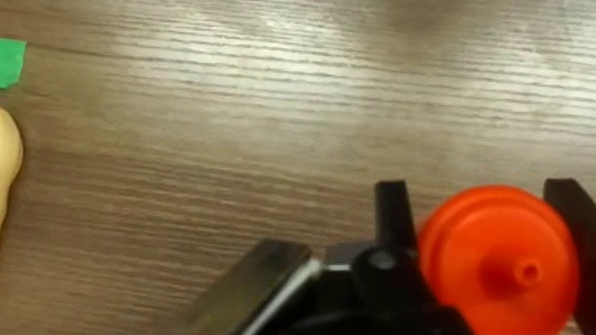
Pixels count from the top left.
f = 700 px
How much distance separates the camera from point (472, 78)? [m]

0.331 meters

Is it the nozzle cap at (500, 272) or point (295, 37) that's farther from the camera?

point (295, 37)

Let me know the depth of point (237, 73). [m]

0.333 meters

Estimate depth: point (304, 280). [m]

0.118 meters

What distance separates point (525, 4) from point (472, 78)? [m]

0.047 meters

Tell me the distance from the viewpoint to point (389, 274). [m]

0.118 meters

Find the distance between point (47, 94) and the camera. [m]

0.333 meters

